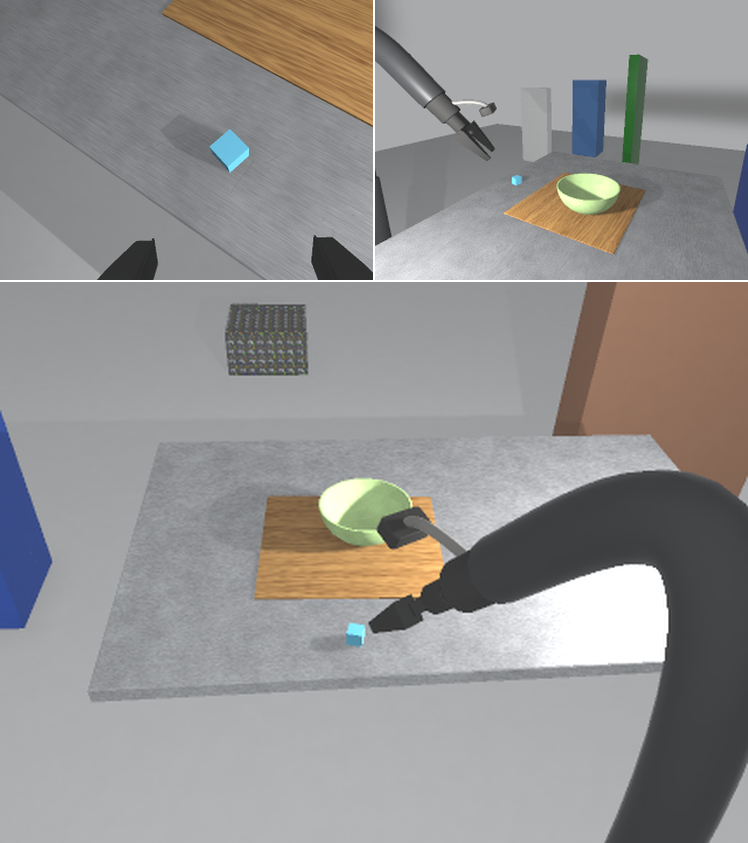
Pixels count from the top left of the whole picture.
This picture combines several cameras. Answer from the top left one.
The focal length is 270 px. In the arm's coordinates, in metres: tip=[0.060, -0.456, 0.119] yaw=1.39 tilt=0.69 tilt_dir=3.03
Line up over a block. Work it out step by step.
Block: pixel (229, 150)
Going straight down, the gripper lands at: (241, 242)
Offset right in the picture ≈ -0.006 m
Offset up in the picture ≈ 0.072 m
Picture right, in the arm's axes = (cos(yaw), sin(yaw)) = (cos(1.39), sin(1.39)) = (0.180, 0.984)
Picture up, in the arm's axes = (-sin(yaw), cos(yaw)) = (-0.984, 0.180)
Move = offset right * picture right + offset up * picture up = -0.006 * (0.180, 0.984) + 0.072 * (-0.984, 0.180) = (-0.072, 0.007) m
Target = tip + move = (0.060, -0.456) + (-0.072, 0.007) = (-0.012, -0.449) m
Distance to move = sqrt((-0.072)^2 + 0.007^2) = 0.072 m
Lined up to begin with (within 0.02 m)? 0.072 >= 0.02, so no
